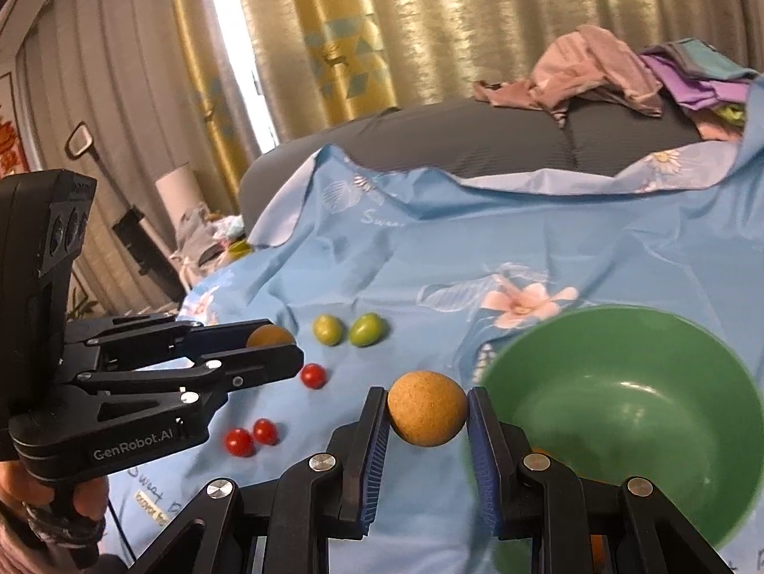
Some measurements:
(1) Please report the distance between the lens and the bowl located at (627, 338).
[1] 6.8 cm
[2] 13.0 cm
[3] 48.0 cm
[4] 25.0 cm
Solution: 4
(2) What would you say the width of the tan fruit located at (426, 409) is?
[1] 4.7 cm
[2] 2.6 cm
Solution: 2
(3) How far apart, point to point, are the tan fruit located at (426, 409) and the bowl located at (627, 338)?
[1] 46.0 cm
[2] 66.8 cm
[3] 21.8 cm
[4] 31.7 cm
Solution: 3
